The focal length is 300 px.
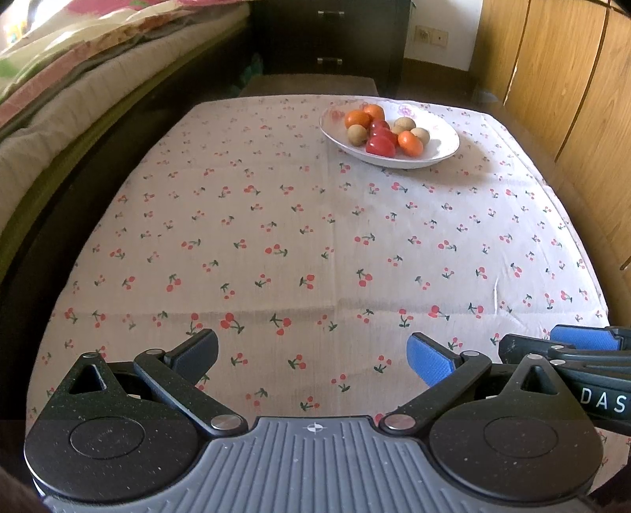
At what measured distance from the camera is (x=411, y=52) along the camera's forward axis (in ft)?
3.773

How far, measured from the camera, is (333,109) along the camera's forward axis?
1.236ft

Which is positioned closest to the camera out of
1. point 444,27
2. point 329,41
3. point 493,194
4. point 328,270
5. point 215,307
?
point 215,307

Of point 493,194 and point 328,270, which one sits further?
point 493,194

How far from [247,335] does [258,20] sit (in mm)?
1126

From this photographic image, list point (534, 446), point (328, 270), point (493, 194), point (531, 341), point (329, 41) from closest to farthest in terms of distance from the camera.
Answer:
point (534, 446) → point (531, 341) → point (328, 270) → point (493, 194) → point (329, 41)

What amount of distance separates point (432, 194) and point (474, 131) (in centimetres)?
23.0

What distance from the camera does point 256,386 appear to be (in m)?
0.188

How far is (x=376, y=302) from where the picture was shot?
23.0 cm

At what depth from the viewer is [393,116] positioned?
0.399m

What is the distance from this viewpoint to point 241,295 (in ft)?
0.757

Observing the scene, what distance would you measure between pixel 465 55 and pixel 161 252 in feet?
5.490

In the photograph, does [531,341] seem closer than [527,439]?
No

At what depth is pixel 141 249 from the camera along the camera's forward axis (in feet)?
0.833

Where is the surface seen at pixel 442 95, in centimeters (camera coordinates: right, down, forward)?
(62.1, -82.7, 116.1)

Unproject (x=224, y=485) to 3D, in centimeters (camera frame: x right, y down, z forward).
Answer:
(-1.6, 4.0, 4.1)

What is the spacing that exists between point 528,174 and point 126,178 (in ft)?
1.896

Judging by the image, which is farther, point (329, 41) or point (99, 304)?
point (329, 41)

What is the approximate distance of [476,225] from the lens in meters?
0.282

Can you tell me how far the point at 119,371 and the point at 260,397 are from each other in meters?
0.121

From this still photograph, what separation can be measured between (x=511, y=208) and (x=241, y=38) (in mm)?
925

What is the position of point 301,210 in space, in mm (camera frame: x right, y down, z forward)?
(-13, -55, 290)

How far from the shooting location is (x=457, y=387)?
72 mm
